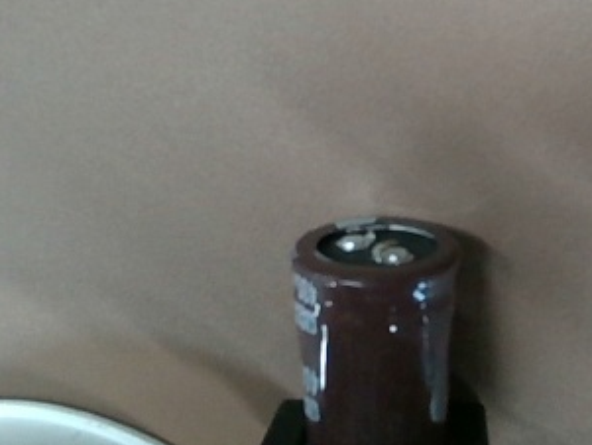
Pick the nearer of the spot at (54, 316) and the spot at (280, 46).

The spot at (280, 46) sits closer.

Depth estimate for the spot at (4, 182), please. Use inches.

Its depth is about 7.1 in.

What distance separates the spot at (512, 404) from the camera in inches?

Close to 6.0 in.

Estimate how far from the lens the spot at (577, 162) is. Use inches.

It's about 5.2 in away.

